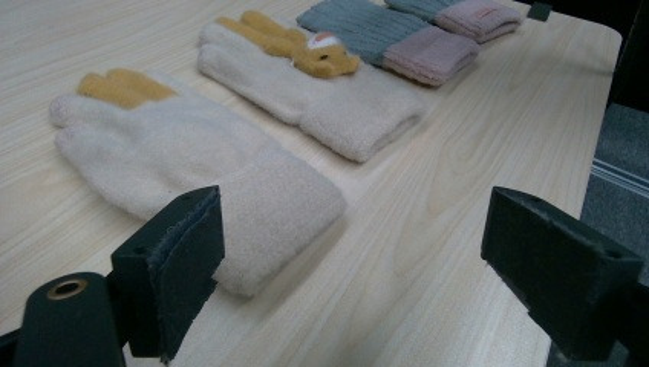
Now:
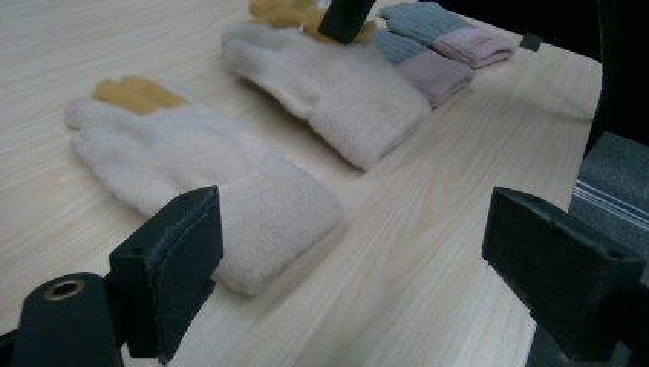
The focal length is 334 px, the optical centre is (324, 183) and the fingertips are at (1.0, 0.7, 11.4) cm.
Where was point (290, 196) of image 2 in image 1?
[287, 188]
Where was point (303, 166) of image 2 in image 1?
[301, 155]
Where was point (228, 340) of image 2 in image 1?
[228, 344]
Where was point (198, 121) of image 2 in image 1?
[188, 113]
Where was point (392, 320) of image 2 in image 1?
[402, 316]
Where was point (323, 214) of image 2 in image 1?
[324, 206]
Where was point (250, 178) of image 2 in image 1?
[244, 171]
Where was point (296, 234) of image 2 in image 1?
[295, 229]
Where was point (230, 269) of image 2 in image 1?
[225, 271]
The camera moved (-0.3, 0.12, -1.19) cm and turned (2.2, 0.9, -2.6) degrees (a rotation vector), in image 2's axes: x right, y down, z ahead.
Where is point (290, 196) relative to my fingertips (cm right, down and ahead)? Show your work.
In image 1: (287, 188)
Lens distortion: small
Corrected for the turn = (287, 188) rotated by (-2.2, -0.9, 2.6) degrees = (281, 199)
Parallax in x = 281 − 290 = -9 px, too small to triangulate
Estimated depth ≈ 17.6 cm
Right of the camera = (x − centre x) × depth / focal length = (290 − 324) × 17.6 / 334 = -1.8 cm
Down from the camera = (y − centre y) × depth / focal length = (196 − 183) × 17.6 / 334 = 0.7 cm
Offset = (right, down, depth) − fingertips = (-1.8, 0.7, 17.6) − (1.0, 0.7, 11.4) = (-2.8, 0.0, 6.2) cm
Between the fingers? no
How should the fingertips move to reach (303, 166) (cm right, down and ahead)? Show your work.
In image 1: (301, 155)
Lens distortion: small
Corrected for the turn = (301, 155) rotated by (-2.2, -0.9, 2.6) degrees = (297, 167)
Parallax in x = 297 − 303 = -6 px, too small to triangulate
Estimated depth ≈ 21.7 cm
Right of the camera = (x − centre x) × depth / focal length = (303 − 324) × 21.7 / 334 = -1.4 cm
Down from the camera = (y − centre y) × depth / focal length = (166 − 183) × 21.7 / 334 = -1.1 cm
Offset = (right, down, depth) − fingertips = (-1.4, -1.1, 21.7) − (1.0, 0.7, 11.4) = (-2.4, -1.8, 10.3) cm
Between the fingers? no
